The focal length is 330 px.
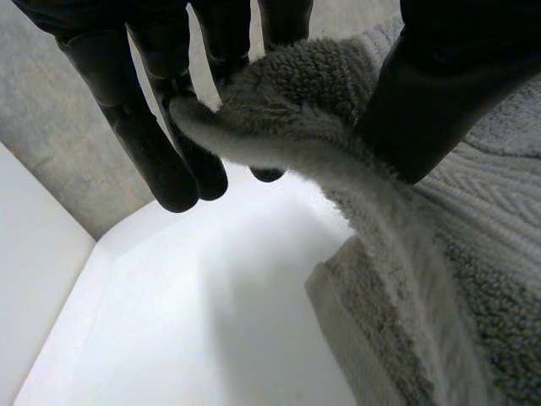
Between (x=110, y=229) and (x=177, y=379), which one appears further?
(x=110, y=229)

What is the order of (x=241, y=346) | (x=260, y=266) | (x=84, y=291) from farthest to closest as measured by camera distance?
(x=84, y=291), (x=260, y=266), (x=241, y=346)

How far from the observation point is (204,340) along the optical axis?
21.0 centimetres

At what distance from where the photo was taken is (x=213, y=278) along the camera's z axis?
263mm

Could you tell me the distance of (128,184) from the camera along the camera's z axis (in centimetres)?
52.5

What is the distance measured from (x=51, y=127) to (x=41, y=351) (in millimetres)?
315

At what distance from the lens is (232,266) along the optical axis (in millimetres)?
264

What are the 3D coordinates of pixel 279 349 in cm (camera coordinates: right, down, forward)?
(0.4, 7.6, 17.5)

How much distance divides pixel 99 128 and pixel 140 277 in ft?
0.896

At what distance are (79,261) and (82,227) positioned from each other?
0.094 metres

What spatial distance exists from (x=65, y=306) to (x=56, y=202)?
0.194m

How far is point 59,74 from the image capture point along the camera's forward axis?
452mm

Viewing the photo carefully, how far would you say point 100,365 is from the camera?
0.795 ft

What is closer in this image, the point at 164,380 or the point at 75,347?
the point at 164,380

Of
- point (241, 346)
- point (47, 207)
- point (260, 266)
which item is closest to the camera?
point (241, 346)

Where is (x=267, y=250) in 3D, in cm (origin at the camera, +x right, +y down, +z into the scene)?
(-0.3, 3.5, 25.8)

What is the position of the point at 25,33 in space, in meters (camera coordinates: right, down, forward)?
(-0.319, -0.224, 0.428)

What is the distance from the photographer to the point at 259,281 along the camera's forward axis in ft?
0.757

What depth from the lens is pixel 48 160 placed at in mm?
485

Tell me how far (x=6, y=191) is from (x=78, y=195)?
0.110m

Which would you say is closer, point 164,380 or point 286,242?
point 164,380

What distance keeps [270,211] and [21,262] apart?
0.281 metres

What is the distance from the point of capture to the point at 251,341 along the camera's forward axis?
0.189 metres
